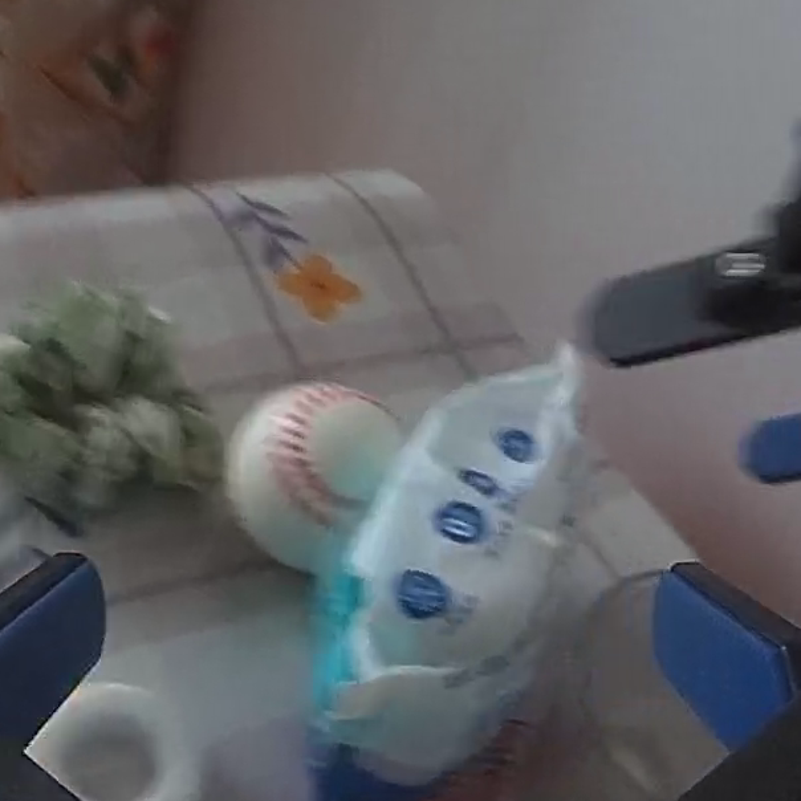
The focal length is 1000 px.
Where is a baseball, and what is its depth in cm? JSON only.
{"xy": [312, 468], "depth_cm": 27.4}
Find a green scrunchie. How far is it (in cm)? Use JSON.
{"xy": [86, 395], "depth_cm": 30.3}
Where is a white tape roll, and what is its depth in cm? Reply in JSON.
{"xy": [113, 760], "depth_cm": 23.6}
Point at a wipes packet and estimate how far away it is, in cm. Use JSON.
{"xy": [458, 528], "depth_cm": 23.2}
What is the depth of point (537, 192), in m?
0.552
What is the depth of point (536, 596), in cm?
22.6
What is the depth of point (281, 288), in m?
0.393
